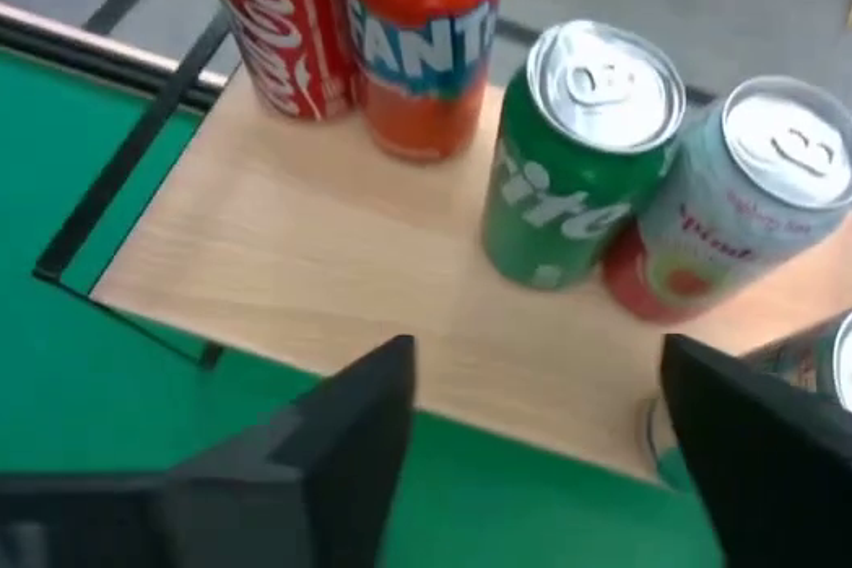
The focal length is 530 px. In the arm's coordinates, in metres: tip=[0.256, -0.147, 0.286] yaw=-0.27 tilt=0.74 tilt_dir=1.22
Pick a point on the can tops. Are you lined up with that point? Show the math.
Can tops: pixel (602, 83)
Spot straight below the gripper: (497, 429)
Error right in the image ≈ 0.024 m
Error up in the image ≈ 0.099 m
Image right, in the arm's axes = (cos(yaw), sin(yaw)) = (cos(-0.27), sin(-0.27)) = (0.964, -0.267)
Image up, in the arm's axes = (-sin(yaw), cos(yaw)) = (0.267, 0.964)
Move = error right × image right + error up × image up = 0.024 × (0.964, -0.267) + 0.099 × (0.267, 0.964) = (0.050, 0.089) m
Target = tip + move = (0.256, -0.147) + (0.050, 0.089) = (0.306, -0.058) m
Length of the move = √(0.050² + 0.089²) = 0.102 m
Lined up (within 0.02 m)? 0.102 ≥ 0.02, so no
